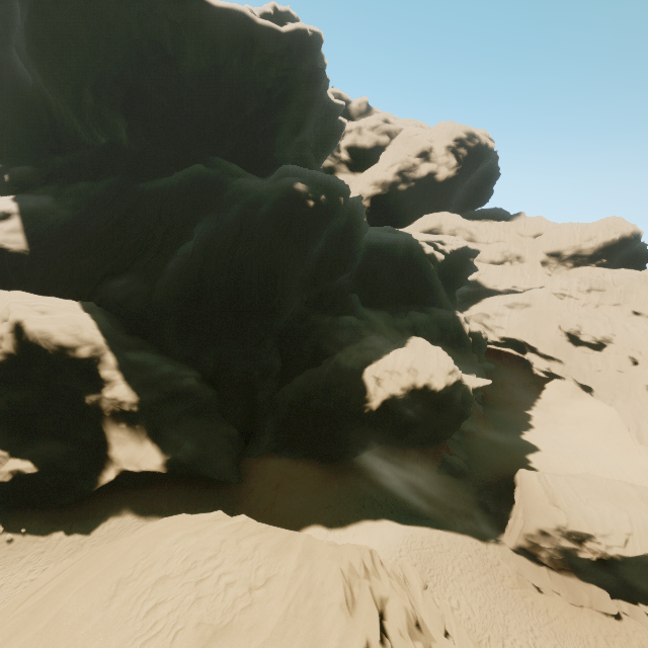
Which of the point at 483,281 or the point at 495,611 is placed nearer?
the point at 495,611

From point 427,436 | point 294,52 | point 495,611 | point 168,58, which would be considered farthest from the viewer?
point 294,52

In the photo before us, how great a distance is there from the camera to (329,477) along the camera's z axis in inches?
1035

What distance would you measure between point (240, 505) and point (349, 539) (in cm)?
848

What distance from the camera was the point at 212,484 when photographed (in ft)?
82.4

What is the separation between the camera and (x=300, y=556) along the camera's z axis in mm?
9148

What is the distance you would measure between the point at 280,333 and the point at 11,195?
33012mm

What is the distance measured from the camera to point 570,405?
1794 inches

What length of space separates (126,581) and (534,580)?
24.6m

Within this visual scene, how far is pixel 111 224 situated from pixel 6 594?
31.7 meters

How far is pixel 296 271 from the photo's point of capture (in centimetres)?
3303

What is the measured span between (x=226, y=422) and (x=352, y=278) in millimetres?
23514

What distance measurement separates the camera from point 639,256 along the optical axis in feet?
235

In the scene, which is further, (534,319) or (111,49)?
(534,319)

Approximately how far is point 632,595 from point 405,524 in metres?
13.4

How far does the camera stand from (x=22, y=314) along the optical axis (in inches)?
890

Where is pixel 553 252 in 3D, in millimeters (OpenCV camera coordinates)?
(49724, -15477, 70250)

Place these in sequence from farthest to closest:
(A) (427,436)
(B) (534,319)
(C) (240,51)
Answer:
(B) (534,319)
(C) (240,51)
(A) (427,436)

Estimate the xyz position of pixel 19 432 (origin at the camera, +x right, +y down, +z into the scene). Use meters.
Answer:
(-19.85, 7.10, 21.14)

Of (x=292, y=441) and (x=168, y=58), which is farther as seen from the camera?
(x=168, y=58)

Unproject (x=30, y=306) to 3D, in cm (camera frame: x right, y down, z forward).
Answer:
(-2154, -130, 2381)

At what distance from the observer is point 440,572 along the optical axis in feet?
64.7

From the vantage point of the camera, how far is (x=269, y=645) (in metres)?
6.70
